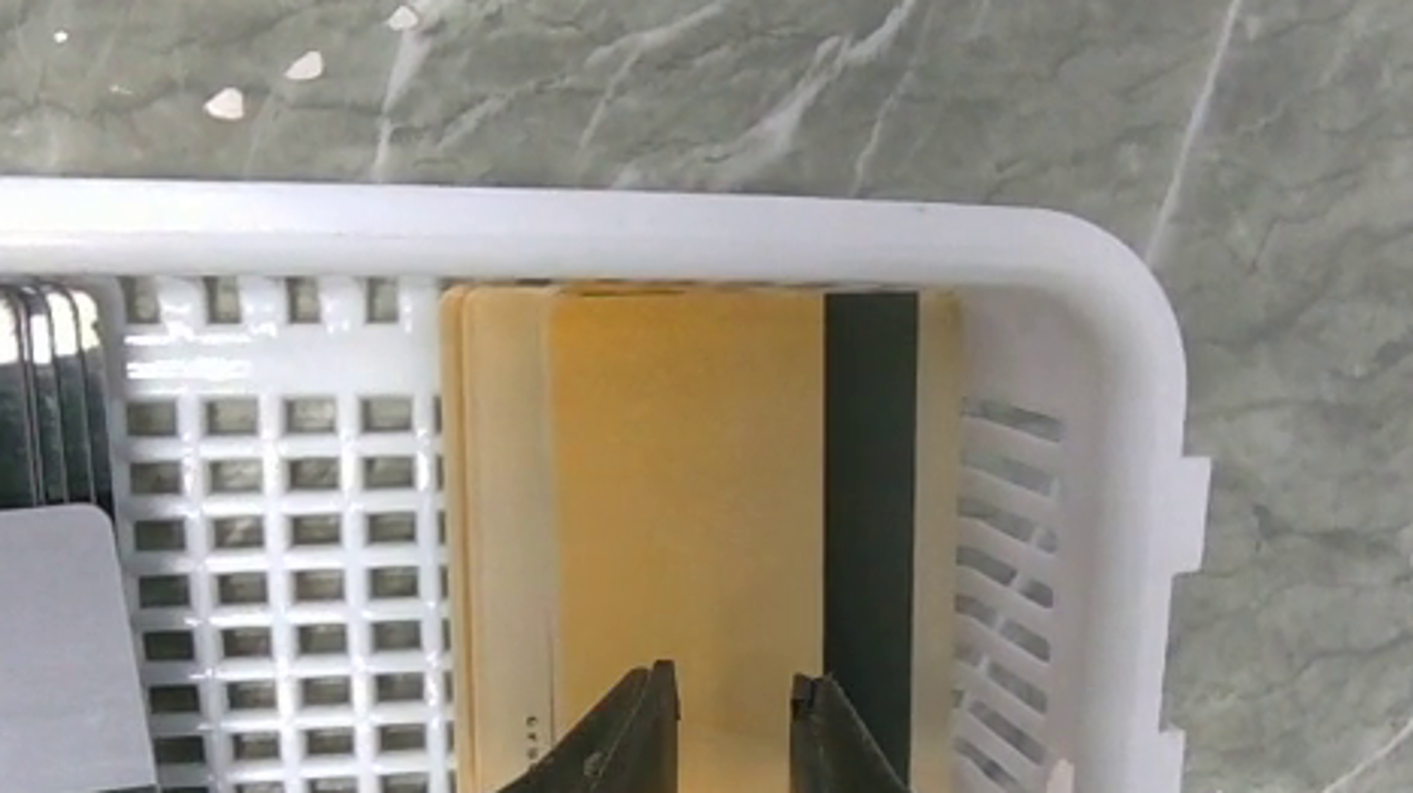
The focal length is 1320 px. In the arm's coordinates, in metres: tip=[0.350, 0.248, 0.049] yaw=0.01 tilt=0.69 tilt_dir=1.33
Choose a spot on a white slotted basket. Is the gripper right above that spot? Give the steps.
White slotted basket: at (267, 282)
Spot straight below the gripper: (714, 675)
Gap right in the picture: about -0.053 m
Gap up in the picture: about 0.046 m
Picture right, in the arm's axes = (cos(yaw), sin(yaw)) = (cos(0.01), sin(0.01)) = (1.000, 0.010)
Picture up, in the arm's axes = (-sin(yaw), cos(yaw)) = (-0.010, 1.000)
Move = gap right * picture right + gap up * picture up = -0.053 * (1.000, 0.010) + 0.046 * (-0.010, 1.000) = (-0.053, 0.045) m
Goal = tip + move = (0.350, 0.248) + (-0.053, 0.045) = (0.297, 0.293) m
Distance to move = sqrt((-0.053)^2 + 0.045^2) = 0.070 m
Lined up (within 0.02 m)? 0.070 >= 0.02, so no
